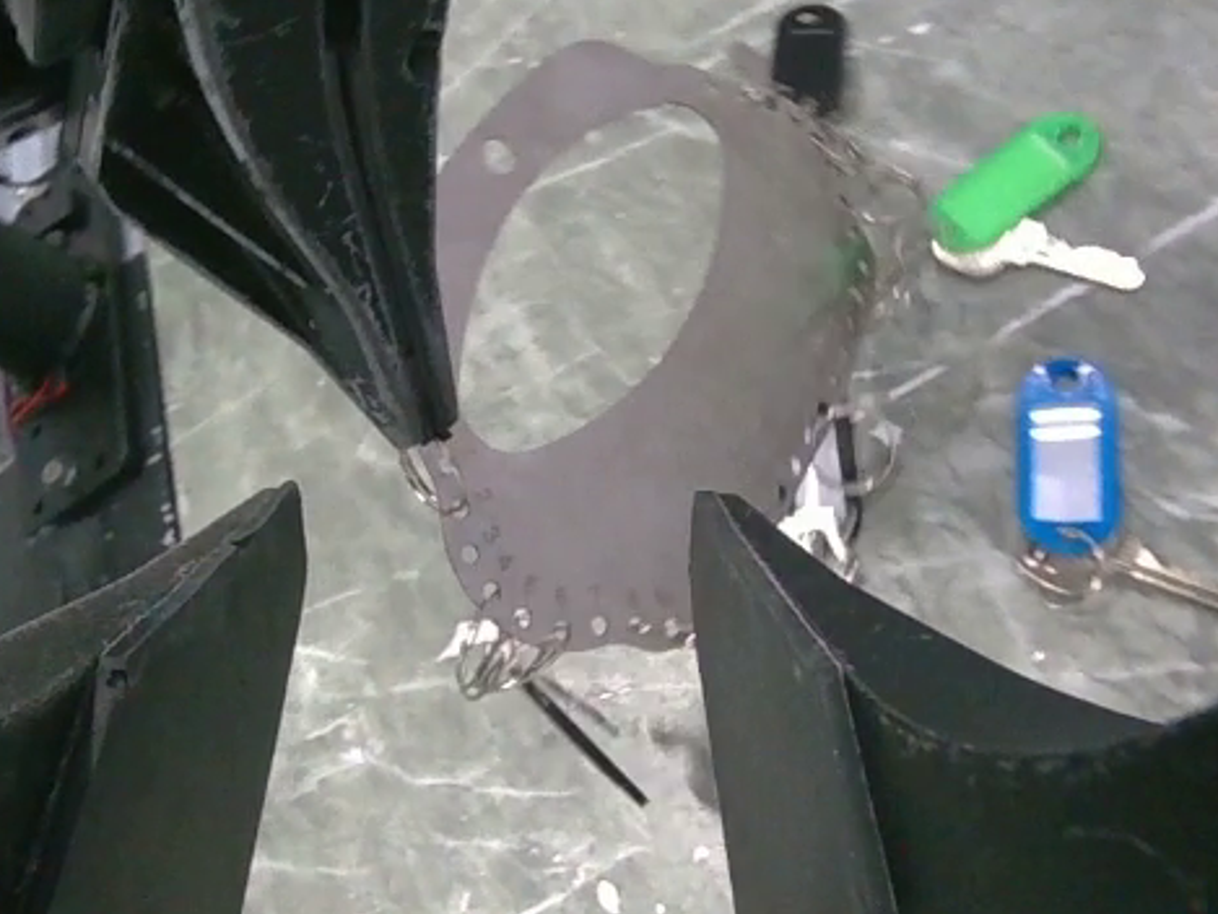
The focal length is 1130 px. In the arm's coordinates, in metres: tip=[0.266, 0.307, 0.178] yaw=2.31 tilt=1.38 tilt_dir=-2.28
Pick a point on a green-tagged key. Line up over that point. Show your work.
Green-tagged key: at (1045, 159)
Going straight down, the gripper lands at: (883, 718)
Gap right in the image ≈ 0.065 m
Gap up in the image ≈ 0.135 m
Image right, in the arm's axes = (cos(yaw), sin(yaw)) = (cos(2.31), sin(2.31)) = (-0.674, 0.739)
Image up, in the arm's axes = (-sin(yaw), cos(yaw)) = (-0.739, -0.674)
Move = gap right · image right + gap up · image up = 0.065 · (-0.674, 0.739) + 0.135 · (-0.739, -0.674) = (-0.144, -0.043) m
New position = tip + move = (0.266, 0.307) + (-0.144, -0.043) = (0.122, 0.264) m
Distance to move = √((-0.144)² + (-0.043)²) = 0.150 m
Lined up already (within 0.02 m)? 0.150 ≥ 0.02, so no
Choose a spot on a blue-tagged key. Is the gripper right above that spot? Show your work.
Blue-tagged key: at (1068, 401)
Going straight down, the gripper lands at: (883, 718)
Gap right in the image ≈ 0.057 m
Gap up in the image ≈ 0.068 m
Image right, in the arm's axes = (cos(yaw), sin(yaw)) = (cos(2.31), sin(2.31)) = (-0.674, 0.739)
Image up, in the arm's axes = (-sin(yaw), cos(yaw)) = (-0.739, -0.674)
Move = gap right · image right + gap up · image up = 0.057 · (-0.674, 0.739) + 0.068 · (-0.739, -0.674) = (-0.089, -0.004) m
New position = tip + move = (0.266, 0.307) + (-0.089, -0.004) = (0.177, 0.303) m
Distance to move = √((-0.089)² + (-0.004)²) = 0.089 m
Lined up (within 0.02 m)? 0.089 ≥ 0.02, so no
